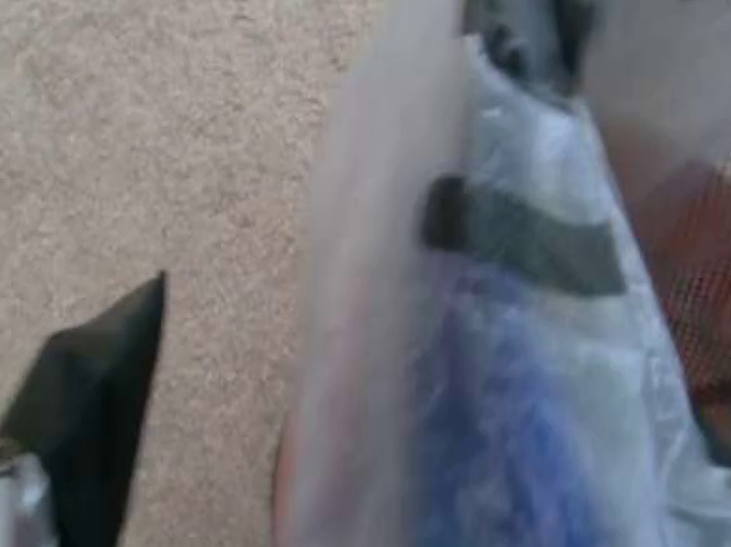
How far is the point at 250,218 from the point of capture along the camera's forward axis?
1.107 ft

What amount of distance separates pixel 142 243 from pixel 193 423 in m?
0.077

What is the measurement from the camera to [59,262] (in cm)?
29.4

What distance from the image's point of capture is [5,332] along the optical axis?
27.8 centimetres

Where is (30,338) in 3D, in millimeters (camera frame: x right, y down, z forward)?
(-165, 24, 281)

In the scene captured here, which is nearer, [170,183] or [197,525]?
[197,525]

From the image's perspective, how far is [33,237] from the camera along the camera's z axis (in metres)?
0.292

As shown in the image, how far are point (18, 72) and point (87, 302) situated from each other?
103 millimetres

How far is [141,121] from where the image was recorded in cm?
32.8

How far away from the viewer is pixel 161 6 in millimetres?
348

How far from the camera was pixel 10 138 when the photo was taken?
0.300 metres

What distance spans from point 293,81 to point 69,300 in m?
0.162

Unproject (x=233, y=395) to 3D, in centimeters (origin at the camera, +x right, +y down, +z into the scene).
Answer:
(-6.9, 4.8, 31.1)

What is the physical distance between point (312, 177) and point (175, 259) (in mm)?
89

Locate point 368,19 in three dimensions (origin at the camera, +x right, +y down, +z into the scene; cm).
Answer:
(0.1, -12.0, 39.8)

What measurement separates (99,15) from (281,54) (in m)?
0.106

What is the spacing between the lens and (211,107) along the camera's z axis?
345mm

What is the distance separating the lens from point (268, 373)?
1.054 ft

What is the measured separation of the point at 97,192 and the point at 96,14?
82mm
